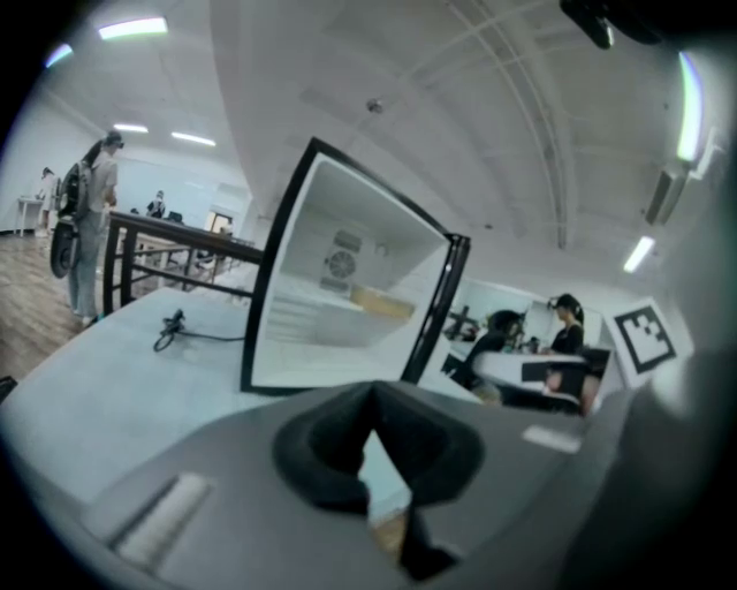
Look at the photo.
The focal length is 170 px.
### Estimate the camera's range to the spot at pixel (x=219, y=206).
3.111 m

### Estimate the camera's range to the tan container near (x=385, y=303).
0.390 m

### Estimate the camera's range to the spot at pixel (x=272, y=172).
2.694 m

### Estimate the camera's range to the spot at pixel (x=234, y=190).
3.156 m

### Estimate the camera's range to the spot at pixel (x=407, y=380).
0.440 m

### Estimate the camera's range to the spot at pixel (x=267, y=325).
0.419 m

